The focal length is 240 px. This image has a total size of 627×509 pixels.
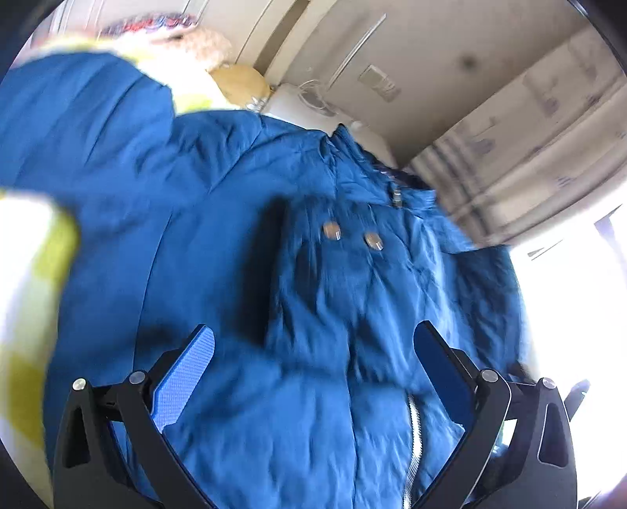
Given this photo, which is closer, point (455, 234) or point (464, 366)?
point (464, 366)

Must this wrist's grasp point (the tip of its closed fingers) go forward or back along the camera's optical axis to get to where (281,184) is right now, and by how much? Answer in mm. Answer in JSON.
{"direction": "forward", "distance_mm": 66}

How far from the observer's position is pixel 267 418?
103 millimetres

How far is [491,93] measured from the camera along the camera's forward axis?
2.081 feet

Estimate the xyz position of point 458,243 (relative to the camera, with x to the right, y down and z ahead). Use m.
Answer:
(0.227, -0.026, 0.335)

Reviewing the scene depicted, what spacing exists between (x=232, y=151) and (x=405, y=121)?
0.953 meters

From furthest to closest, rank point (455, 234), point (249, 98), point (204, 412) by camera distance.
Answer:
1. point (249, 98)
2. point (455, 234)
3. point (204, 412)

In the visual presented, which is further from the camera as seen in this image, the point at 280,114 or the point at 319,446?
the point at 280,114

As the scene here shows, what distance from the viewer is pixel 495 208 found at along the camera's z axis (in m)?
0.557

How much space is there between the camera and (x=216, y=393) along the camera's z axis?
9.9 centimetres

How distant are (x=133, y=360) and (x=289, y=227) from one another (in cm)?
12.0

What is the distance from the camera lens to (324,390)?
0.419 feet

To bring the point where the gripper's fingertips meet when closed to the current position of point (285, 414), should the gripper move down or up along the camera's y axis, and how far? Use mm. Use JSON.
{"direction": "down", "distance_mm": 48}

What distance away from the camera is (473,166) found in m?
0.655

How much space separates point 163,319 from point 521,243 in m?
0.668

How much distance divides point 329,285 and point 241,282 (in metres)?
0.052

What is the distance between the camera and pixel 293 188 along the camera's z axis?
201mm

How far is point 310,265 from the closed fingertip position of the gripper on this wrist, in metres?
0.033

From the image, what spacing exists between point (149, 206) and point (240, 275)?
7.5 centimetres

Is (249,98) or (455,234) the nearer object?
(455,234)

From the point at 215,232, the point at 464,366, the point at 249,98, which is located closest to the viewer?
the point at 464,366

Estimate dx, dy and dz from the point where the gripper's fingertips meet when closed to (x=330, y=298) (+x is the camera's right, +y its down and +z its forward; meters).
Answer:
(0.008, -0.013, 0.001)

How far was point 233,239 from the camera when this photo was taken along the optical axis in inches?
5.88

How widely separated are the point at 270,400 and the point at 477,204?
76.5 centimetres

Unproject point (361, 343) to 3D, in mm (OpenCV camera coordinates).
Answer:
(26, 47, 130)

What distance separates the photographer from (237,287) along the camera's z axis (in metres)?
0.136

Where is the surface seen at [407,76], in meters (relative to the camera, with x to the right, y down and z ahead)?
(0.357, -0.706, 0.687)
